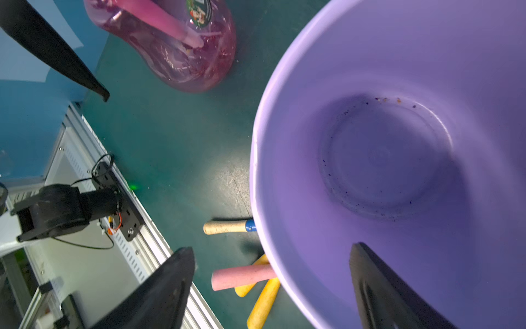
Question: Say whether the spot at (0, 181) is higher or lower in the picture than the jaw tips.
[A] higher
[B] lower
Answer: [A]

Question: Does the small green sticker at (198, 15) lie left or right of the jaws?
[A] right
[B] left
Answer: [B]

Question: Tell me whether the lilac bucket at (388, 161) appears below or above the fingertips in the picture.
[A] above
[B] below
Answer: [A]

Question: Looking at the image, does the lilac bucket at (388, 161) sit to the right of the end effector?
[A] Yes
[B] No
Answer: [A]

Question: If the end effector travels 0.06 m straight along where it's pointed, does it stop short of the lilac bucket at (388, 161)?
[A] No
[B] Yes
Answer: [B]

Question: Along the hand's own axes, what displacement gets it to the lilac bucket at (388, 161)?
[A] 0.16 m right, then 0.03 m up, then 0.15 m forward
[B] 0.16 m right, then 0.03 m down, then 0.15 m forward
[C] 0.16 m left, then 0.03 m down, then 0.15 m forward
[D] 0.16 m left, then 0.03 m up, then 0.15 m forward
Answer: [B]

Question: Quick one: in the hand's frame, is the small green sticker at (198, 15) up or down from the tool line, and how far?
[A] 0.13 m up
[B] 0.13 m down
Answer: [A]

